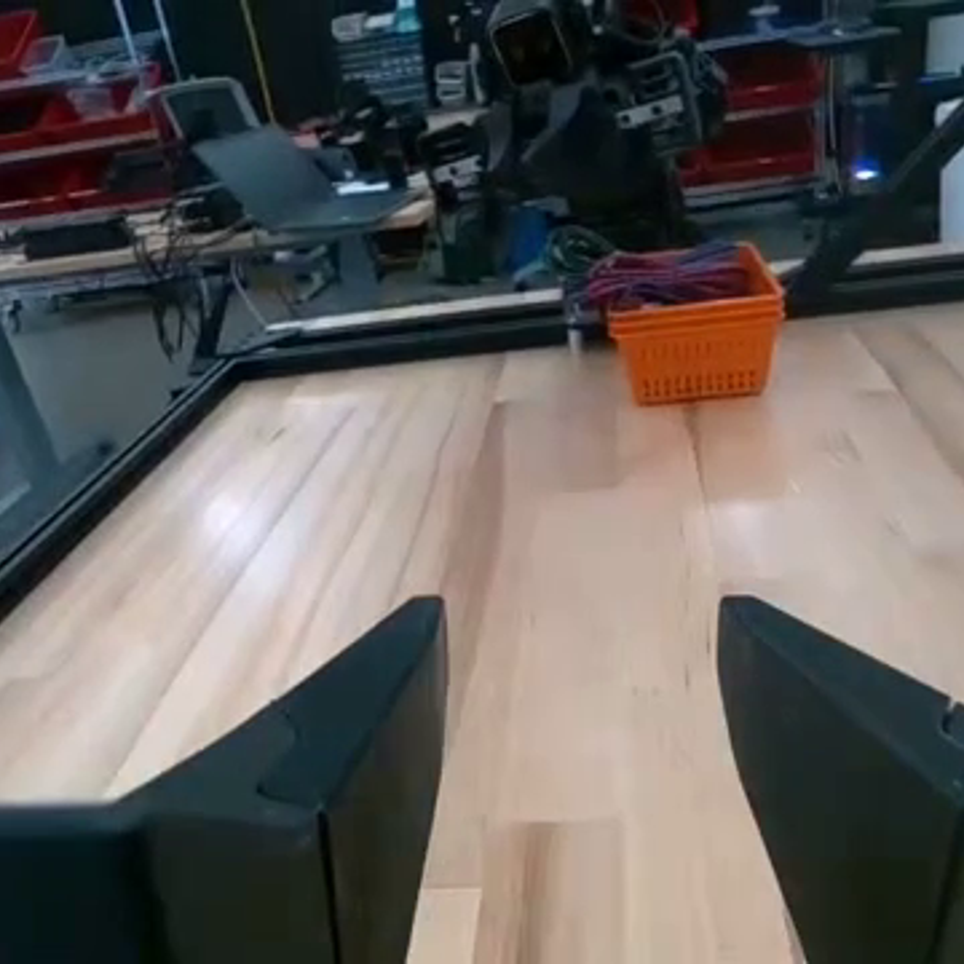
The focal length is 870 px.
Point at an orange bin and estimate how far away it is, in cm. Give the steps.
Position in the image: (697, 349)
Endpoints: (629, 382), (783, 301)
Apparent size = √((783 − 629)² + (382 − 301)²) = 174 px
True size ≈ 11.1 cm
Distance = focal length × true size / apparent size = 870 × 11.1 / 174 = 55.5 cm
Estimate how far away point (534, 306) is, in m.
0.797
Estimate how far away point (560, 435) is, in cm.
58.3
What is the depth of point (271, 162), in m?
2.201
